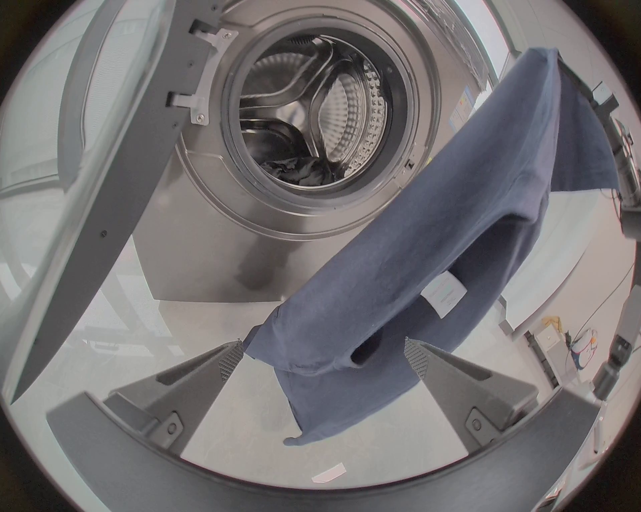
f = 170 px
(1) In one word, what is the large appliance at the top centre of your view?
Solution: Washer
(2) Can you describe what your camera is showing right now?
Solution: A gripper is near a piece of blue fabric being held up in front of an open front-loading washing machine with something dark inside.
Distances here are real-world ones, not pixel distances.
(3) how far between the spot at (228, 275) and the spot at (199, 122)
No need to be exact.
Solution: 29 centimeters.
(4) Need depth of the spot at (202, 185) from the camera. No need to be exact.
Solution: 22 centimeters.
(5) dist the drum at pixel (348, 101) to the spot at (202, 185)? No need to be exact.
Solution: 48 centimeters.
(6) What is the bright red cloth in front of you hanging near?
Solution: The cloth isn't bright red; it's blue, and it's hanging near a washing machine.
(7) I'm trying to figure out how much farther back the spot at (386, 122) is than the spot at (230, 154). Any idea? No need to be exact.
Solution: 9 centimeters.
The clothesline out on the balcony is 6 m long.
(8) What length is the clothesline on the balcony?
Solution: The clothesline on the balcony is 6 m long.
